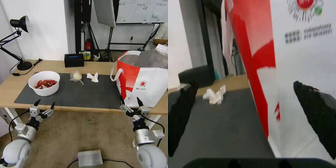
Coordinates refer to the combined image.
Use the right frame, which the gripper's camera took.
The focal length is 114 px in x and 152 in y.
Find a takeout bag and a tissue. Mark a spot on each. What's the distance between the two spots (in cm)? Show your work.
Takeout bag: at (291, 58), depth ≈ 15.9 cm
Tissue: at (215, 95), depth ≈ 50.4 cm
Offset across the image ≈ 18.2 cm
Depth offset = 50.4 - 15.9 = 34.5 cm
Total distance = sqrt(offset across the image^2 + depth offset^2) = sqrt(18.2^2 + 34.5^2) = 39.0 cm
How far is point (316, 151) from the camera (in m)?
0.17
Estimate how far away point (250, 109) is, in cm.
40.0
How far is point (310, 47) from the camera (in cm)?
15.0
